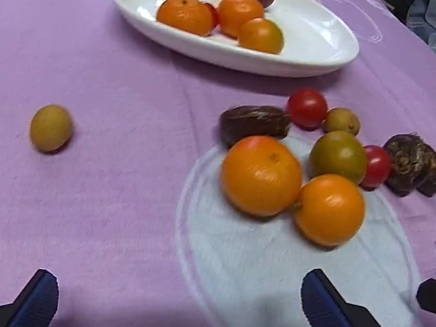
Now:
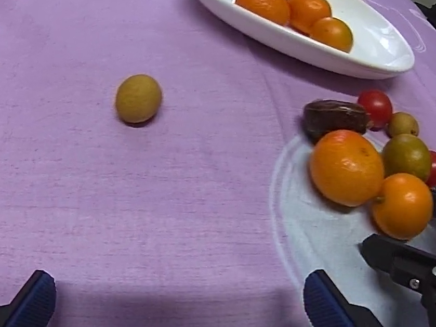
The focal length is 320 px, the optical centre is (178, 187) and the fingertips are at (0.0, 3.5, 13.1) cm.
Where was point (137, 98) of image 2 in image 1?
[44, 129]
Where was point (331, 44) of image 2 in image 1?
[256, 48]
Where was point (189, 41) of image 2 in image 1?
[113, 62]
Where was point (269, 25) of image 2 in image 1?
[186, 37]
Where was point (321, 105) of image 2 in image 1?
[234, 113]
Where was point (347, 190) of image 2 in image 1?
[257, 199]
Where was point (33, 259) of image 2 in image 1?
out of view
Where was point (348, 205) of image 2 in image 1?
[264, 214]
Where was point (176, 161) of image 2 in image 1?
[84, 186]
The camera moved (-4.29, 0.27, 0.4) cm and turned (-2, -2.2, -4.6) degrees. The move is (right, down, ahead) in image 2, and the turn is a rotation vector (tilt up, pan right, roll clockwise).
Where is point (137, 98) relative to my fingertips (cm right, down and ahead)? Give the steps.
Match in image 1: (44, 129)
Lens distortion: too large to triangulate
Estimated depth ≈ 16.3 cm
Right of the camera ≈ -2.2 cm
Down from the camera ≈ -4.7 cm
Offset = (right, down, depth) − fingertips = (-2.2, -4.7, 16.3) − (0.0, 3.5, 13.1) = (-2.2, -8.2, 3.2) cm
Between the fingers? no
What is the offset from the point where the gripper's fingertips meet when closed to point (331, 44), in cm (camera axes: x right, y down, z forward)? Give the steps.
Match in image 1: (256, 48)
Lens distortion: too large to triangulate
Estimated depth ≈ 21.9 cm
Right of the camera ≈ 12.4 cm
Down from the camera ≈ -11.5 cm
Offset = (right, down, depth) − fingertips = (12.4, -11.5, 21.9) − (0.0, 3.5, 13.1) = (12.4, -15.0, 8.8) cm
Between the fingers? no
